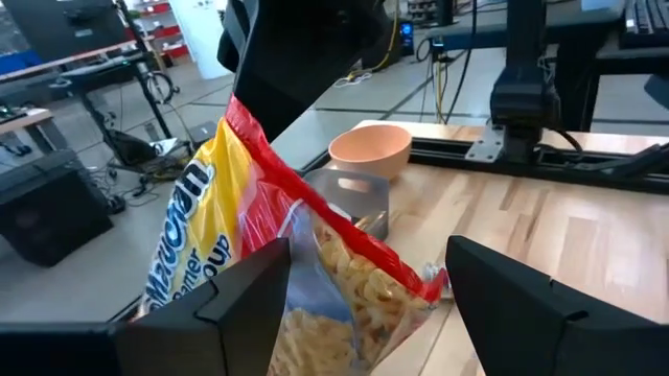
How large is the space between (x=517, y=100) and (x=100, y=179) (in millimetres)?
3666

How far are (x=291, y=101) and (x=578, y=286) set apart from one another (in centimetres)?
39.0

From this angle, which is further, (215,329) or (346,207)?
(346,207)

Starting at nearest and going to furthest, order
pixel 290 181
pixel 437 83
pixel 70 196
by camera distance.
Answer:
pixel 290 181, pixel 437 83, pixel 70 196

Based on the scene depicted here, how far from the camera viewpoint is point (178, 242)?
0.121m

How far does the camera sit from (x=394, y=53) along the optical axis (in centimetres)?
495.8

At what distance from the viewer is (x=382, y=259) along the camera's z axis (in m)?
0.099

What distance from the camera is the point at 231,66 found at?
8.33 inches

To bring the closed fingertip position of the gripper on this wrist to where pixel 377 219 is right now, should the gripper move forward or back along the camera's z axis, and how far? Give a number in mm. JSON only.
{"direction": "forward", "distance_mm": 383}

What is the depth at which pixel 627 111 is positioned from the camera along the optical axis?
243.8 cm

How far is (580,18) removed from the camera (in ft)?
2.697

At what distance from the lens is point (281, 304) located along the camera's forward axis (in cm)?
9.6

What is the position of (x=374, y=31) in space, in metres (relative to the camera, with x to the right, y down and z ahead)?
(0.014, -0.060, 0.127)

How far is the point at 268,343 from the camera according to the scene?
0.282 feet

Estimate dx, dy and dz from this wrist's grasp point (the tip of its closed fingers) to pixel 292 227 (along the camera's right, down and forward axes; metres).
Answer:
(-0.024, -0.008, -0.006)

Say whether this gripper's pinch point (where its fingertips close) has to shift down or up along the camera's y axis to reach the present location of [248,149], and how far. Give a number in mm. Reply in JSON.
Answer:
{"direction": "up", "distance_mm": 33}

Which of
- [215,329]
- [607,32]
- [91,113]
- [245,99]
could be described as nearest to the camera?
[215,329]

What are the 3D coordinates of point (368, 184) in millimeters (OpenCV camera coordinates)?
(46, -10, 507)

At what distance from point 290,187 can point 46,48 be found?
341.4cm

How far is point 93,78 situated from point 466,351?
3.342 m

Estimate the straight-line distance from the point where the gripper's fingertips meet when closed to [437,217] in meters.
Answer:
0.425

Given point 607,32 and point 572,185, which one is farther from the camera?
point 607,32

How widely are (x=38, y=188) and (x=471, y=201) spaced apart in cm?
260.2

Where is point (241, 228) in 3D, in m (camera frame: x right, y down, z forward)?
(-0.032, 0.012, 0.112)

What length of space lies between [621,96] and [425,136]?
2865 millimetres

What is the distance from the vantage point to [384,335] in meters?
0.102

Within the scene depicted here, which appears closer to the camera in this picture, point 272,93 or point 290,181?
point 290,181
